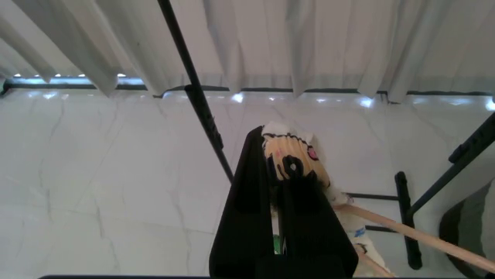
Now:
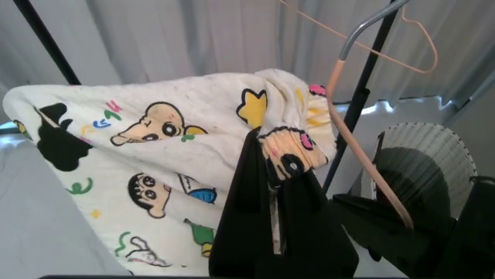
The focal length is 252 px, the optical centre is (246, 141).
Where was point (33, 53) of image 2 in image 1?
[144, 17]
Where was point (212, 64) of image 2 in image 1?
[309, 35]
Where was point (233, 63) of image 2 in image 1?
[333, 35]
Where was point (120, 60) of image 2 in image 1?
[217, 25]
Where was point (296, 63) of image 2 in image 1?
[414, 39]
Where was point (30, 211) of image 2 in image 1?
[131, 158]
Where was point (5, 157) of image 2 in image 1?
[116, 109]
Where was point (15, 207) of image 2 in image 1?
[121, 153]
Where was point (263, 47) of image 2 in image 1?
[374, 17]
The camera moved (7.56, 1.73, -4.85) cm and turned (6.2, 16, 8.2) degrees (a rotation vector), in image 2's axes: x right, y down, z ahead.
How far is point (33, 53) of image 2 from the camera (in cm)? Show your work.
In image 1: (144, 17)
Lens distortion: too large to triangulate
Depth ~ 122.1 cm
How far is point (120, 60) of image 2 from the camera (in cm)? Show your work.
In image 1: (217, 25)
Lens distortion: small
Corrected for the turn = (217, 25) rotated by (-6.2, -16, -8.2) degrees = (129, 59)
Shift in x = 129 - 120 = 9 px, too small to triangulate
Depth ~ 129.8 cm
